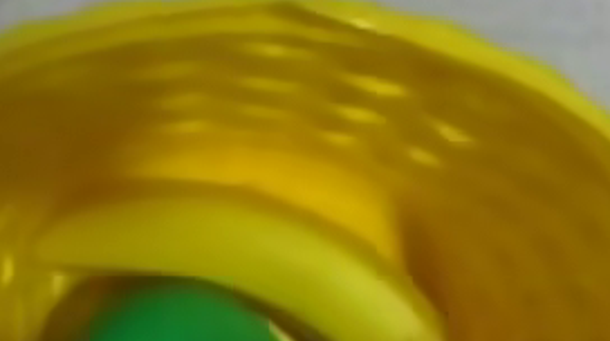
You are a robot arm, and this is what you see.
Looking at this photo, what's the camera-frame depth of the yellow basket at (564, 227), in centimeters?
It's roughly 22 centimeters from the lens.
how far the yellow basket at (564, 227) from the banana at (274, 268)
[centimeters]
I'd say 9 centimeters.
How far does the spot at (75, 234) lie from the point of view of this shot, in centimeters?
I'd say 26 centimeters.
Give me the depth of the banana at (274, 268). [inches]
Roughly 10 inches from the viewpoint.
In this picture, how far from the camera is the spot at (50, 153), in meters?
It's about 0.23 meters away.
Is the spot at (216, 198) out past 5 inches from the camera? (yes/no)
Yes.
